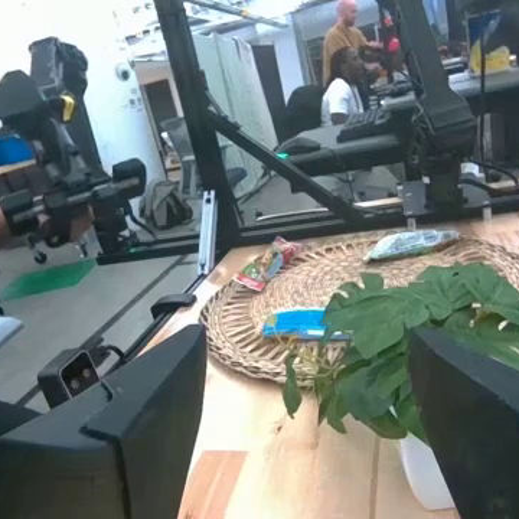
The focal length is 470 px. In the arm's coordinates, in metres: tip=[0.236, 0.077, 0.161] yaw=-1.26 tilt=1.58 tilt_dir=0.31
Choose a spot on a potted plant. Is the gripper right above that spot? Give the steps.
Potted plant: pixel (459, 300)
Going straight down, the gripper lands: below the picture
Error right in the picture: about 0.078 m
Error up in the picture: about 0.120 m
Picture right, in the arm's axes = (cos(yaw), sin(yaw)) = (cos(-1.26), sin(-1.26)) = (0.306, -0.952)
Picture up, in the arm's axes = (-sin(yaw), cos(yaw)) = (0.952, 0.306)
Move = error right * picture right + error up * picture up = 0.078 * (0.306, -0.952) + 0.120 * (0.952, 0.306) = (0.138, -0.038) m
Goal = tip + move = (0.236, 0.077) + (0.138, -0.038) = (0.374, 0.039) m
Distance to move = sqrt(0.138^2 + (-0.038)^2) = 0.143 m
Lined up (within 0.02 m)? 0.143 >= 0.02, so no
